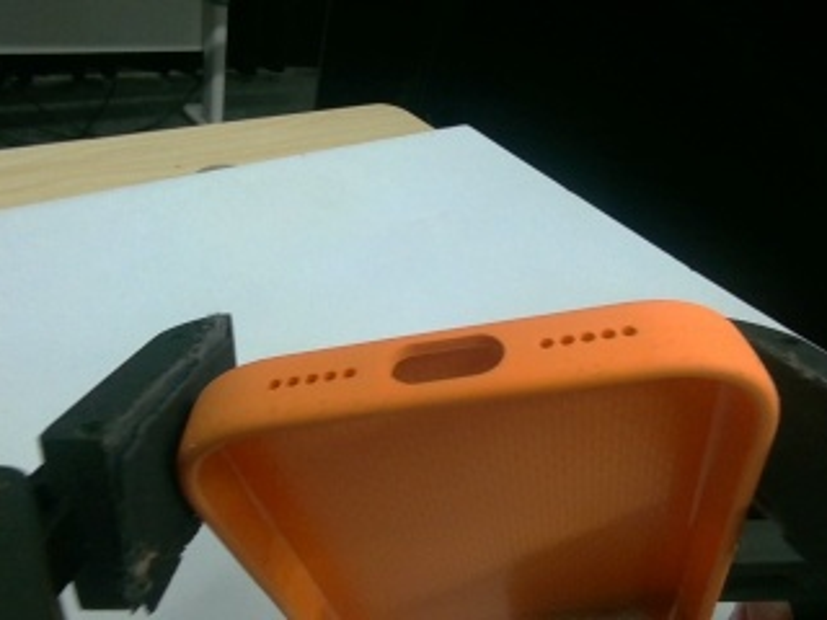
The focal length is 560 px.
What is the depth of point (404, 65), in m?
1.533
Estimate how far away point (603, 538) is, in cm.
9.3
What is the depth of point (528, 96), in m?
1.191
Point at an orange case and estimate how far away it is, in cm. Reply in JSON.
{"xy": [500, 471], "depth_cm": 8.1}
